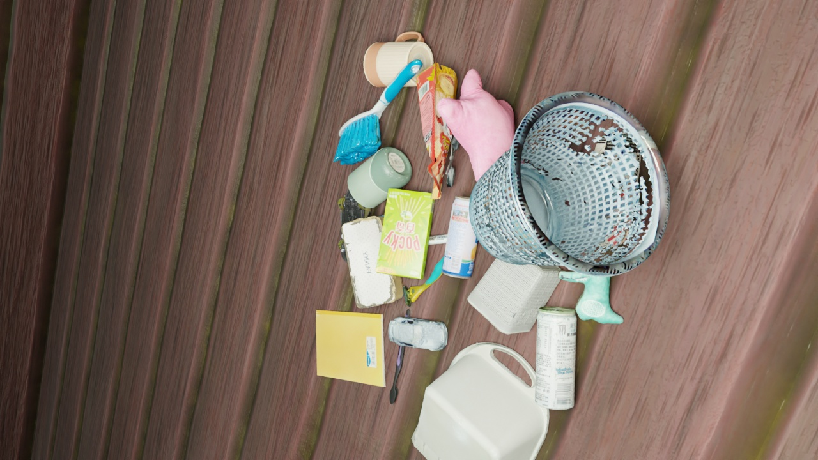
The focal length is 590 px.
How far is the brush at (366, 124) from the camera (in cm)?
110.5
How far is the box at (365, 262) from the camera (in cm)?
112.1
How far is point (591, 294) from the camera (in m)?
0.841
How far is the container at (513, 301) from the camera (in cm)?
91.0
